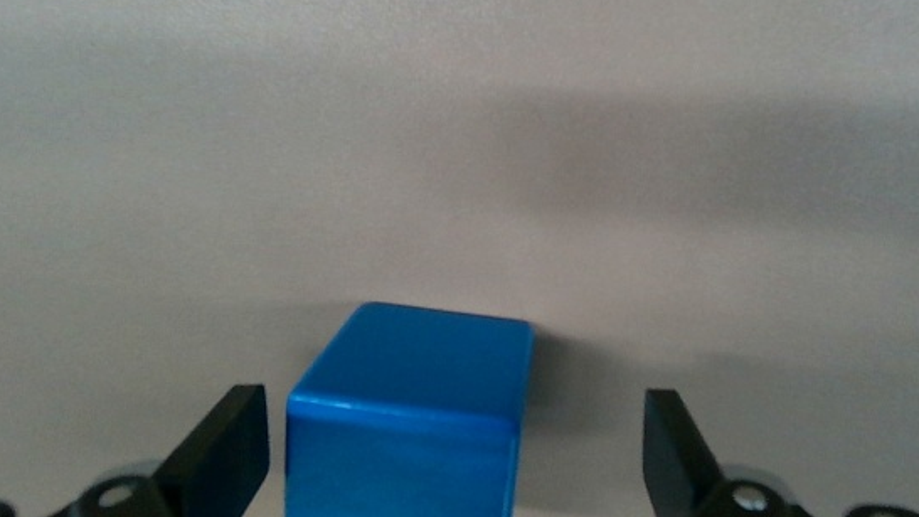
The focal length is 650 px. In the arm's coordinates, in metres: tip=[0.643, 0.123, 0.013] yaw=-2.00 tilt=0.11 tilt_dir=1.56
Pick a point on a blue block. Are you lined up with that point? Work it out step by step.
Blue block: at (406, 437)
Spot straight below the gripper: (462, 406)
Gap right in the image ≈ -0.005 m
Gap up in the image ≈ 0.012 m (measured parallel to the ground, though from here the point appears below the landing spot)
Image right, in the arm's axes = (cos(yaw), sin(yaw)) = (cos(-2.00), sin(-2.00)) = (-0.416, -0.909)
Image up, in the arm's axes = (-sin(yaw), cos(yaw)) = (0.909, -0.416)
Move = gap right × image right + gap up × image up = -0.005 × (-0.416, -0.909) + 0.012 × (0.909, -0.416) = (0.013, 0.000) m
New position = tip + move = (0.643, 0.123) + (0.013, 0.000) = (0.656, 0.123) m
Distance to move = √(0.013² + 0.000²) = 0.013 m
Lined up (within 0.02 m)? 0.013 < 0.02, so yes
